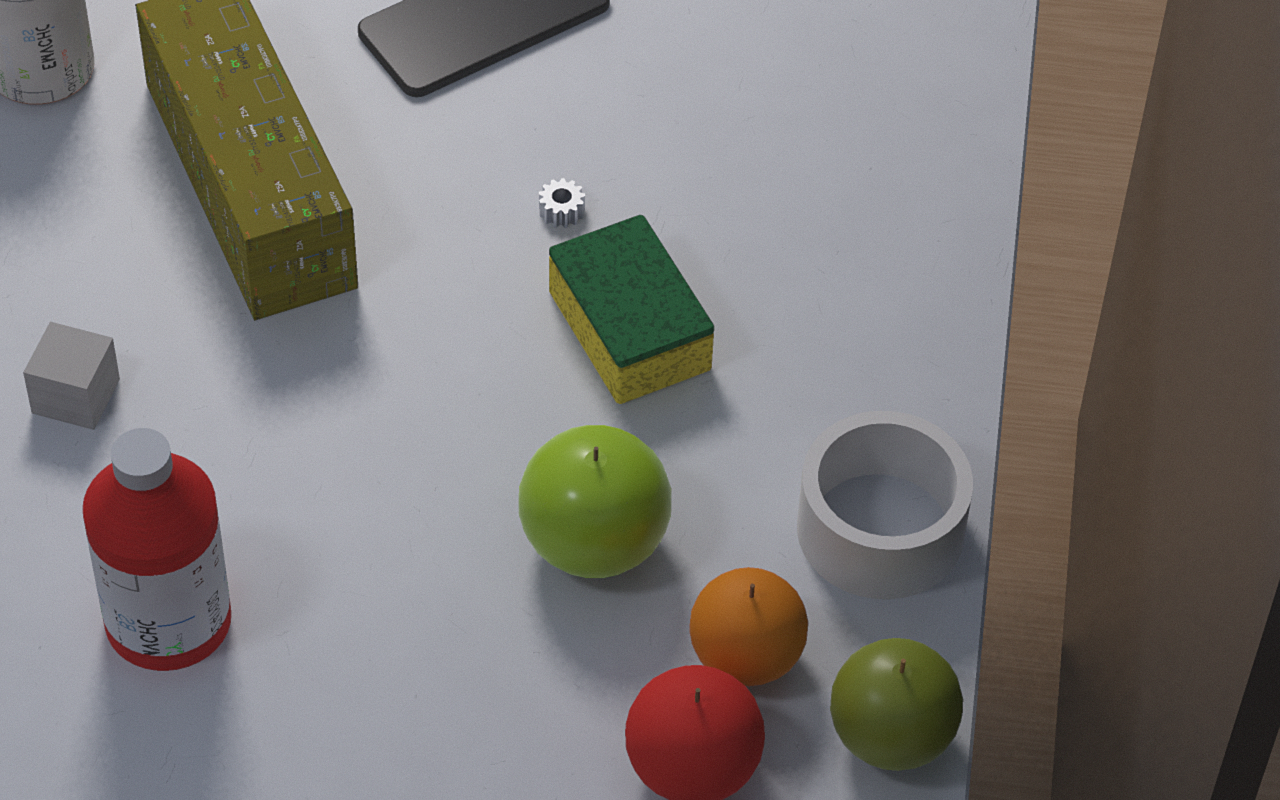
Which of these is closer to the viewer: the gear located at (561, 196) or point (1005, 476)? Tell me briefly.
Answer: The gear located at (561, 196).
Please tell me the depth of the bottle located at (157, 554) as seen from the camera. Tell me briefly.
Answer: Approximately 1.69 m.
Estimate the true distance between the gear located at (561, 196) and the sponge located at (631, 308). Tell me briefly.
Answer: About 0.13 m apart.
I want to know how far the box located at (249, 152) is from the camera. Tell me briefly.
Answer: 1.90 m from the camera.
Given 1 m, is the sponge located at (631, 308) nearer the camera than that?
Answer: Nope
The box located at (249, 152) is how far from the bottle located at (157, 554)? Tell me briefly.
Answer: About 0.31 m apart.
